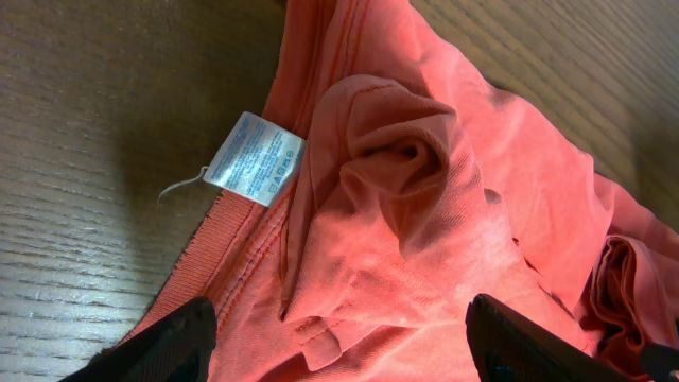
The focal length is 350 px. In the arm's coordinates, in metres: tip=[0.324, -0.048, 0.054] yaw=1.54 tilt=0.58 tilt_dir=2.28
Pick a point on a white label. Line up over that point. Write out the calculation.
White label: at (258, 158)
Spot straight below the gripper: (283, 264)
Error right in the image ~ -0.009 m
Error up in the image ~ 0.044 m
Image right, in the arm's axes = (cos(yaw), sin(yaw)) = (cos(1.54), sin(1.54)) = (0.031, 1.000)
Image up, in the arm's axes = (-sin(yaw), cos(yaw)) = (-1.000, 0.031)
Move = error right * image right + error up * image up = -0.009 * (0.031, 1.000) + 0.044 * (-1.000, 0.031) = (-0.044, -0.008) m
Goal = tip + move = (0.324, -0.048) + (-0.044, -0.008) = (0.280, -0.056) m
Distance to move = sqrt((-0.044)**2 + (-0.008)**2) = 0.045 m
Lined up before the move (within 0.02 m)? 0.045 >= 0.02, so no
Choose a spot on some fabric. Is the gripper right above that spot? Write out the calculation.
Fabric: at (447, 205)
Spot straight below the gripper: (283, 264)
Error right in the image ~ 0.053 m
Error up in the image ~ 0.027 m
Image right, in the arm's axes = (cos(yaw), sin(yaw)) = (cos(1.54), sin(1.54)) = (0.031, 1.000)
Image up, in the arm's axes = (-sin(yaw), cos(yaw)) = (-1.000, 0.031)
Move = error right * image right + error up * image up = 0.053 * (0.031, 1.000) + 0.027 * (-1.000, 0.031) = (-0.025, 0.054) m
Goal = tip + move = (0.324, -0.048) + (-0.025, 0.054) = (0.299, 0.006) m
Distance to move = sqrt((-0.025)**2 + 0.054**2) = 0.060 m
Lined up (within 0.02 m)? 0.060 >= 0.02, so no
